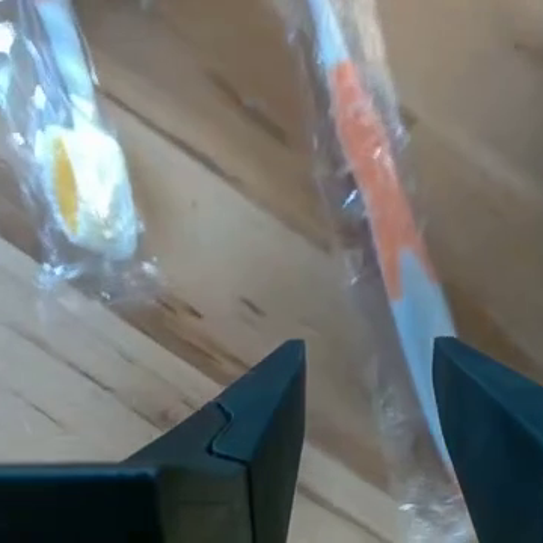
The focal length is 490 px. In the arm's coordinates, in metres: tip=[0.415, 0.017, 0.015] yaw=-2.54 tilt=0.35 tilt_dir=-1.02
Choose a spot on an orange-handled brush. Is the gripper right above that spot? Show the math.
Orange-handled brush: at (379, 195)
Going straight down, the gripper lands at: (369, 338)
Gap right in the picture ≈ 0.002 m
Gap up in the picture ≈ 0.039 m
Picture right, in the arm's axes = (cos(yaw), sin(yaw)) = (cos(-2.54), sin(-2.54)) = (-0.824, -0.566)
Picture up, in the arm's axes = (-sin(yaw), cos(yaw)) = (0.566, -0.824)
Move = gap right · picture right + gap up · picture up = 0.002 · (-0.824, -0.566) + 0.039 · (0.566, -0.824) = (0.020, -0.033) m
New position = tip + move = (0.415, 0.017) + (0.020, -0.033) = (0.435, -0.016) m
Distance to move = √(0.020² + (-0.033)²) = 0.039 m
Lined up (within 0.02 m)? 0.039 ≥ 0.02, so no
